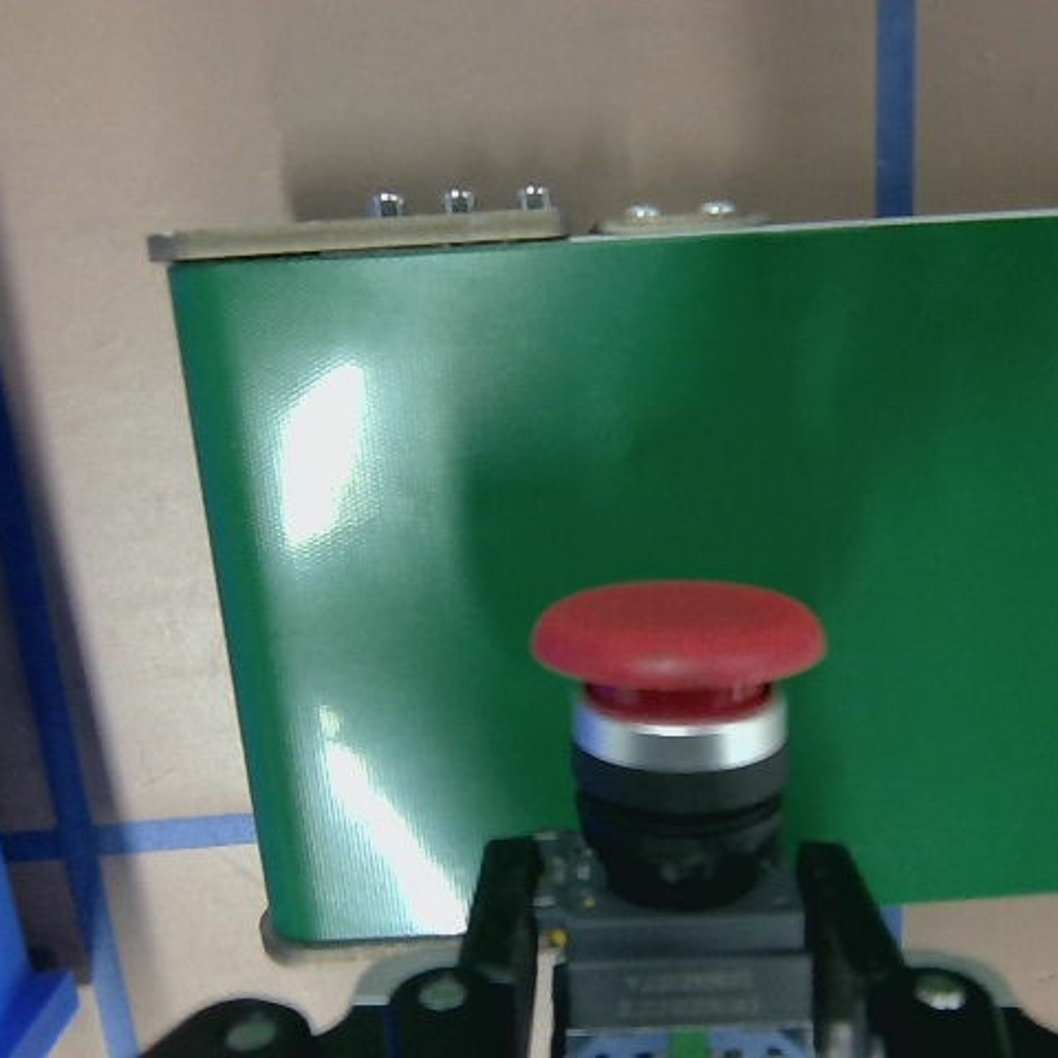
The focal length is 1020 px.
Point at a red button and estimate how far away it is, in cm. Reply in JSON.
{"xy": [651, 633], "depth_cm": 15.1}
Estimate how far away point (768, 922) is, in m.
0.142
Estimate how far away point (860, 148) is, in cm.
26.1
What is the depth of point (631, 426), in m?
0.209
